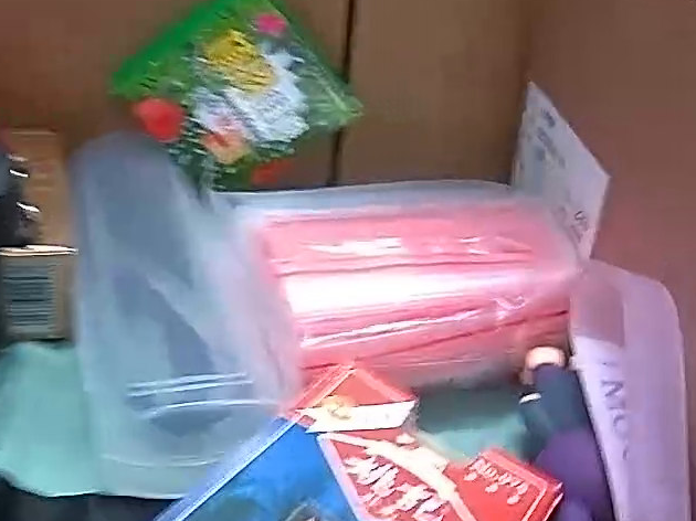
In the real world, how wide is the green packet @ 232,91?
About 0.059 metres, judging by the image.
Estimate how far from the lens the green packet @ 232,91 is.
Roughly 0.264 metres from the viewpoint.
